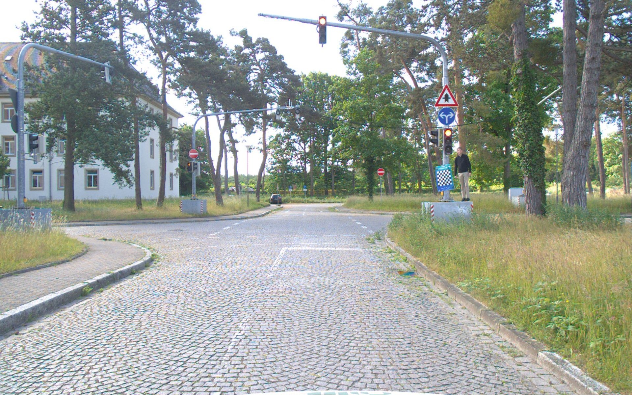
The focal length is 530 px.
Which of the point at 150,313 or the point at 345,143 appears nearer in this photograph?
the point at 150,313

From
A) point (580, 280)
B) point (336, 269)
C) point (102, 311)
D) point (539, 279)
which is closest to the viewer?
point (580, 280)

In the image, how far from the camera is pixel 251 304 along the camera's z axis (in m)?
7.23

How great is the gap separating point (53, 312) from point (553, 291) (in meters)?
6.75

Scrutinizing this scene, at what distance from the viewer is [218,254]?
13594 mm

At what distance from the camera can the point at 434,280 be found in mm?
9737

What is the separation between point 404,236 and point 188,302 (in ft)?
29.4

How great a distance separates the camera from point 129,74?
33.6 meters

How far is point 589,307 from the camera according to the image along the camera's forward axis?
18.2ft

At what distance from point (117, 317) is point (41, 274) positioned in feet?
12.8

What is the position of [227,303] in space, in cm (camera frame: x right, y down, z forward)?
(-129, 143, 730)

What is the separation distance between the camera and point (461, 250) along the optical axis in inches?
386

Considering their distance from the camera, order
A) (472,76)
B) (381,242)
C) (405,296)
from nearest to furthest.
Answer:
1. (405,296)
2. (381,242)
3. (472,76)

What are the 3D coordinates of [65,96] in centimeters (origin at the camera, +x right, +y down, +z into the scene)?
(-1441, -525, 2992)

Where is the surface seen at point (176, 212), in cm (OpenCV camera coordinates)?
(-1029, 125, 3785)

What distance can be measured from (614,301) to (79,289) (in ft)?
25.2

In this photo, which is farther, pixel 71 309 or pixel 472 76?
pixel 472 76

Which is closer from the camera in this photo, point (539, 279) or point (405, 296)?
point (539, 279)

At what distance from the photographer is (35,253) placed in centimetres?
1171

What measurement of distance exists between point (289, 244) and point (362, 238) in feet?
10.5

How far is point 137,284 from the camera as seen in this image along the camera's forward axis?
965cm

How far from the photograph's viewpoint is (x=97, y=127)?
33.0 m

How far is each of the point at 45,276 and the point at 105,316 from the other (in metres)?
3.46
